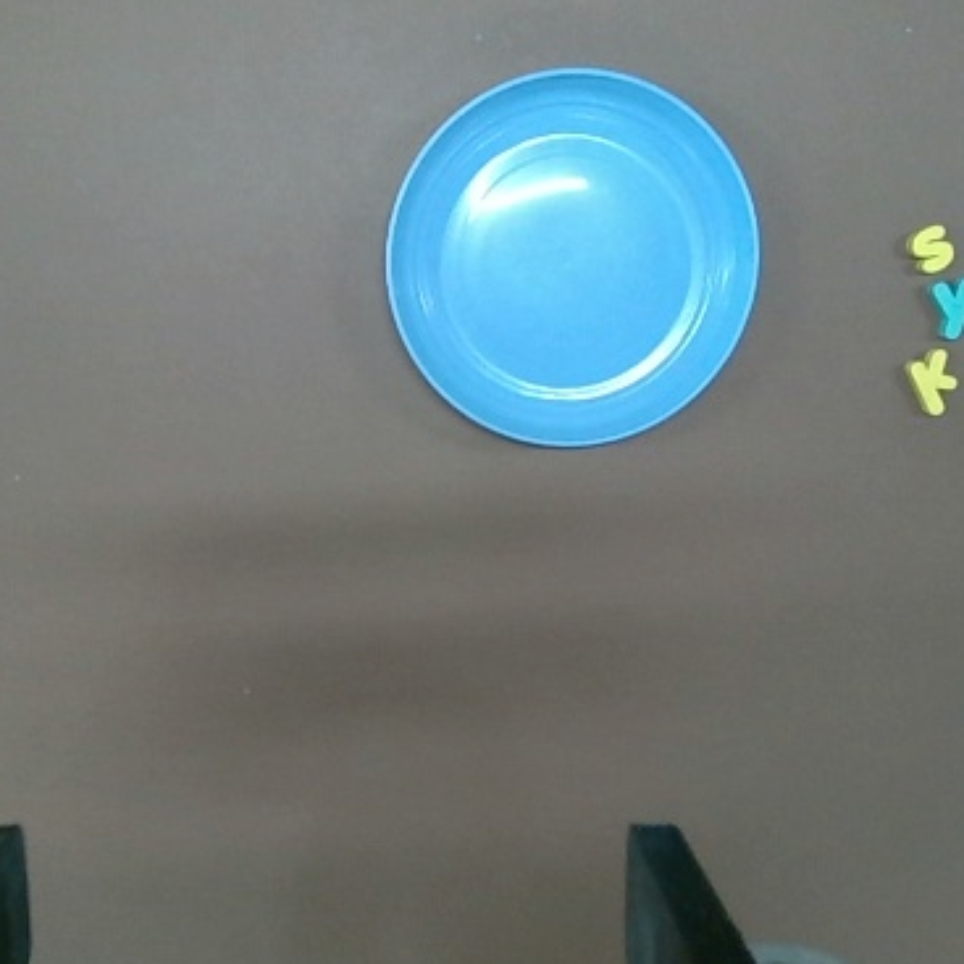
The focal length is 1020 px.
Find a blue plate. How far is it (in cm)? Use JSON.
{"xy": [576, 253], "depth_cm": 55.7}
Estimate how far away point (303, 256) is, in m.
0.56
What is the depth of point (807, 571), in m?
0.59
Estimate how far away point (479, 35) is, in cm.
54.3
